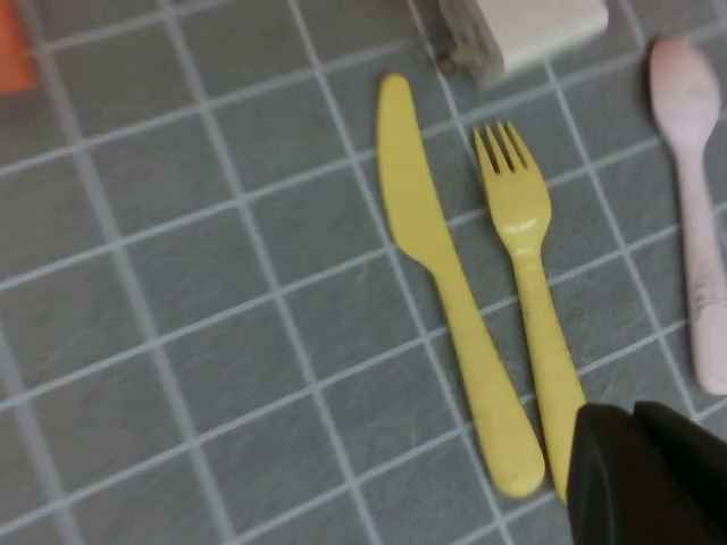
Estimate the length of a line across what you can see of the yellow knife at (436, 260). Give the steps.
Actual size: about 17.2 cm
Edge pixels: (379, 101), (522, 496)
Apparent size = sqrt((522 - 379)^2 + (496 - 101)^2) = 420 px
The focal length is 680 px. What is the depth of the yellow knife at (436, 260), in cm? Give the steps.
Depth = focal length * actual size / apparent size = 680 * 17.2 / 420 = 27.8 cm
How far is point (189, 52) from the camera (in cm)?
28.2
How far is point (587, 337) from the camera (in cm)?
29.0
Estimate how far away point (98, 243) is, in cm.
26.5
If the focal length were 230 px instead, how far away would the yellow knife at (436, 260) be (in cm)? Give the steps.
Depth = focal length * actual size / apparent size = 230 * 17.2 / 420 = 9.4 cm
